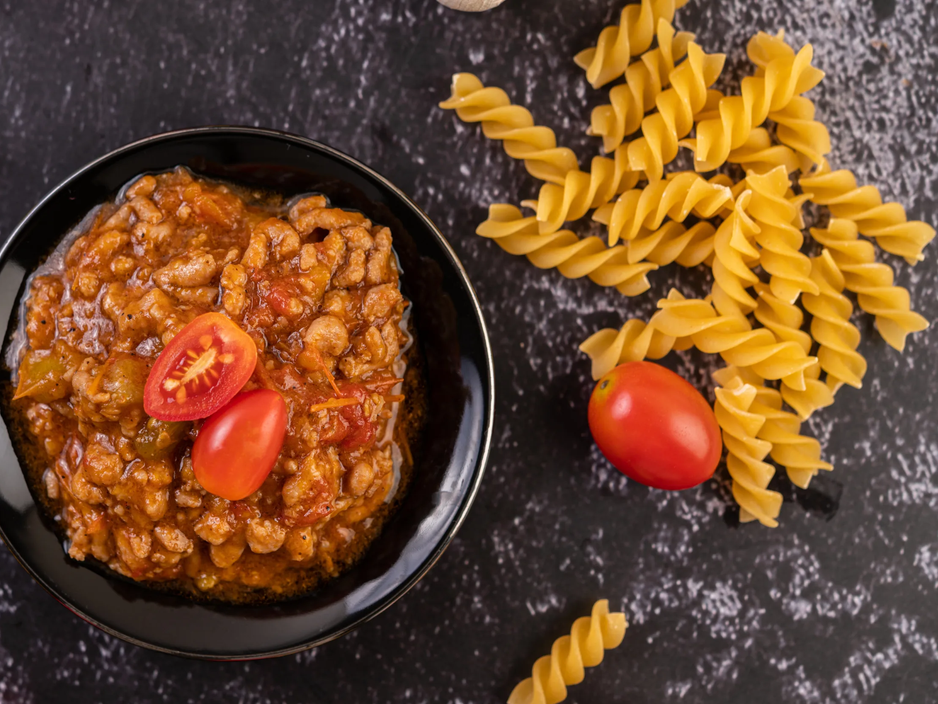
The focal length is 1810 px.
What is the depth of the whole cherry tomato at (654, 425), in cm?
41.7
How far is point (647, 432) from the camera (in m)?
0.404
